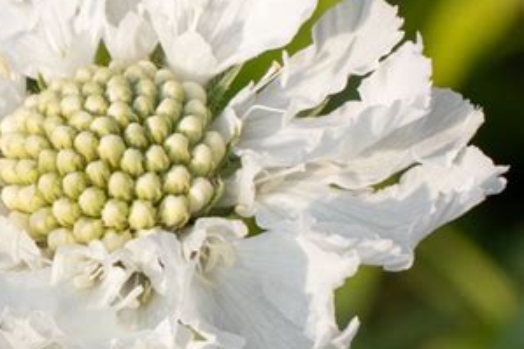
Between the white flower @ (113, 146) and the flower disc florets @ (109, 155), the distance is 0.1 cm.
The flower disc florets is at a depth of 23.3 cm.
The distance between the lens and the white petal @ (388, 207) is 22.6 cm.
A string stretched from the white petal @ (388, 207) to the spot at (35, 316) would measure 3.4 cm.
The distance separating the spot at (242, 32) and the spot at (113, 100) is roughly 1.5 cm.
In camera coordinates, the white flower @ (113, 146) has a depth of 23.3 cm.
